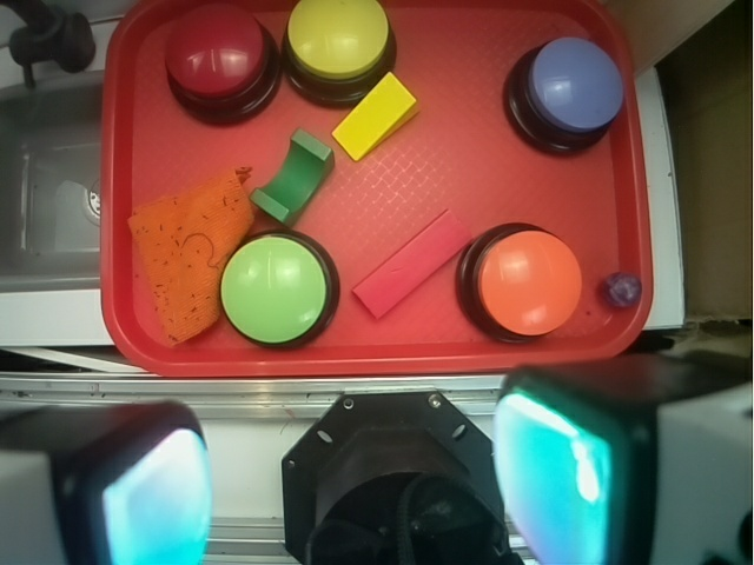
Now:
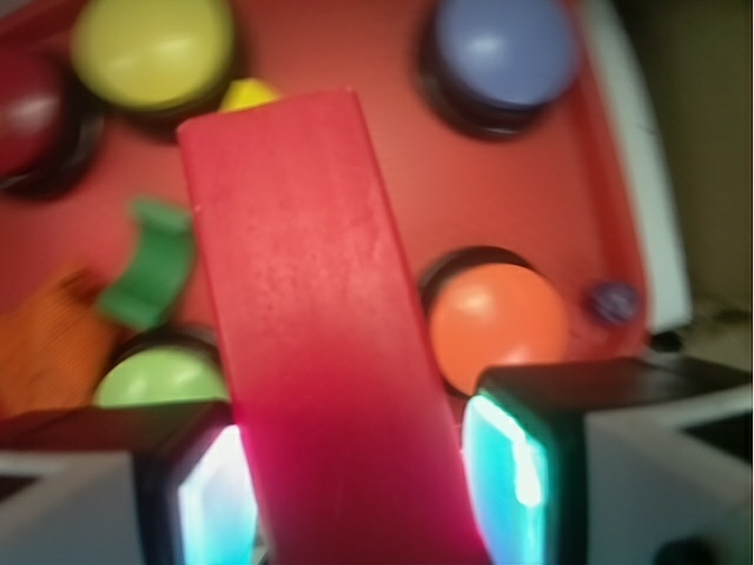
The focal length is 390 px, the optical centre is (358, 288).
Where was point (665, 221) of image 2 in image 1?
[675, 247]
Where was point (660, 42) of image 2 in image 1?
[691, 111]
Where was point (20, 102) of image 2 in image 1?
[235, 48]
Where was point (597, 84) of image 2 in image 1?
[636, 129]
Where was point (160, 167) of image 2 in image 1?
[312, 120]
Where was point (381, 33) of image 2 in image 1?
[485, 64]
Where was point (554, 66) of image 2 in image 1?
[605, 107]
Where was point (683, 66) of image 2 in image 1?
[706, 130]
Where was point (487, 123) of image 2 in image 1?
[549, 138]
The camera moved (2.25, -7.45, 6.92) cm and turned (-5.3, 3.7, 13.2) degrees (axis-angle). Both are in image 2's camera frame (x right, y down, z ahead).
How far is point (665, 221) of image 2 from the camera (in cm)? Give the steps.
Same point in image 1: (675, 247)
Lens distortion: too large to triangulate
Estimated depth ≈ 23.9 cm
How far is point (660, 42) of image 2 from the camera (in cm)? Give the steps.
Same point in image 1: (691, 111)
Lens distortion: too large to triangulate
Estimated depth ≈ 21.6 cm
